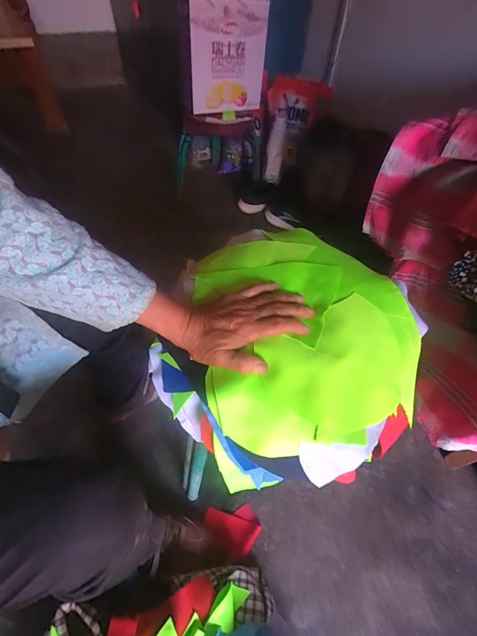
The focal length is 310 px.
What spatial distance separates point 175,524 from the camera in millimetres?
602

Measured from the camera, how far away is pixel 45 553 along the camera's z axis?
0.873 feet

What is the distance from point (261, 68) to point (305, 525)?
1594mm

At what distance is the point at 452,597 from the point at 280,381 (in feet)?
2.08

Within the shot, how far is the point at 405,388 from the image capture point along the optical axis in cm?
37.4

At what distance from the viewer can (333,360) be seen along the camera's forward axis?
14.04 inches

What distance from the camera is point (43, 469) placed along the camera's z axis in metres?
0.31

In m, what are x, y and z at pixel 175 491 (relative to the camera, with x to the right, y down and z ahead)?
(-0.140, 0.383, 0.696)

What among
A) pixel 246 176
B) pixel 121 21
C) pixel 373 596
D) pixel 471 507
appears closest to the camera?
pixel 373 596

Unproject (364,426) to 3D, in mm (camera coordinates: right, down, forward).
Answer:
(130, 113, 326)

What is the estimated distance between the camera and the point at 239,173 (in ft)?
4.27

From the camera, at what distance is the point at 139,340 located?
580 mm

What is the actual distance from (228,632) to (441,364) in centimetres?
59.4

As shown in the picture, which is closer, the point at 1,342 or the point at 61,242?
the point at 61,242

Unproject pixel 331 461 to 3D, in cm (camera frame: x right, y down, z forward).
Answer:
(9.7, 15.0, 33.0)

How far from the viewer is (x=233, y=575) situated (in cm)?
55.4

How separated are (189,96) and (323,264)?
1.18 meters

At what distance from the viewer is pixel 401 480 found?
0.70m

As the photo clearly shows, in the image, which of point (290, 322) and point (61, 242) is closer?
point (61, 242)

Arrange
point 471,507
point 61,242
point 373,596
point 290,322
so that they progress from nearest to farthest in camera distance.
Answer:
point 61,242
point 290,322
point 373,596
point 471,507

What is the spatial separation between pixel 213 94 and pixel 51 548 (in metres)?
1.24

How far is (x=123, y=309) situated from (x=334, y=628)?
0.68 metres

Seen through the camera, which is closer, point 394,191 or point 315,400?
point 315,400
